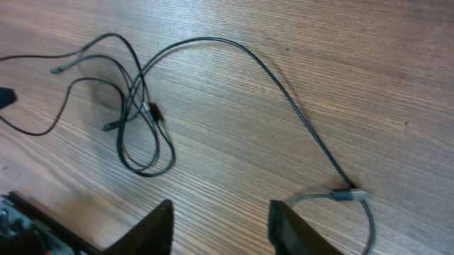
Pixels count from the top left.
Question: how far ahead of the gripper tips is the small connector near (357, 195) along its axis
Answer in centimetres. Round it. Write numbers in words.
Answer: Eleven centimetres

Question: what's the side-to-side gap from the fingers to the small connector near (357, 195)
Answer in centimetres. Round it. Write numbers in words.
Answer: Fourteen centimetres to the right

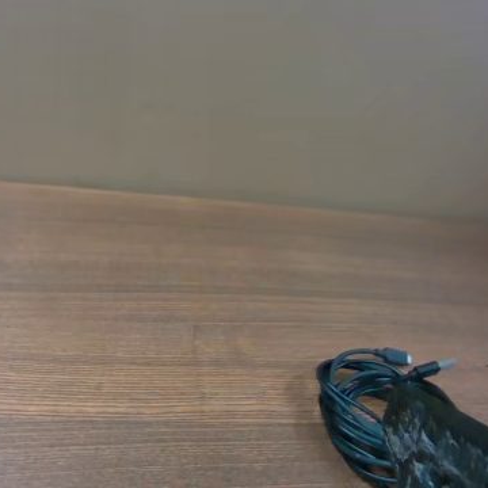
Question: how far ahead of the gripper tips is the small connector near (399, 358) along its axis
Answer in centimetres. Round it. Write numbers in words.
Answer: Twenty-two centimetres

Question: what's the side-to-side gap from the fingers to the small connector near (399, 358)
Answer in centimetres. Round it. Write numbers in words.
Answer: Nineteen centimetres to the right

